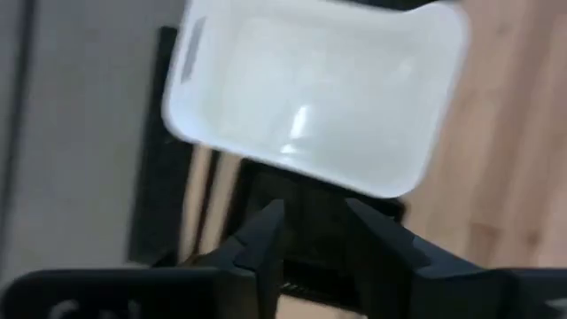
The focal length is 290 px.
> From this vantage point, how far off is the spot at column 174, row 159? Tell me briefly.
It's roughly 68.6 centimeters from the lens.
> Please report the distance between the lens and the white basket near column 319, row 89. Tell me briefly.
Around 23.8 centimeters.
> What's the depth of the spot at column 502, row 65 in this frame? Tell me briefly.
Close to 34.5 centimeters.
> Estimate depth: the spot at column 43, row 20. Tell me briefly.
The depth is 134.8 centimeters.
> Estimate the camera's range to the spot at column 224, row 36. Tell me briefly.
The spot at column 224, row 36 sits about 24.1 centimeters away.
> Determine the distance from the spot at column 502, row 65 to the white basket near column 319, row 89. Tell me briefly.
About 26.5 centimeters apart.
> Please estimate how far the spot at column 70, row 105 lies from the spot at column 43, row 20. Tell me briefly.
Around 41.9 centimeters, point to point.
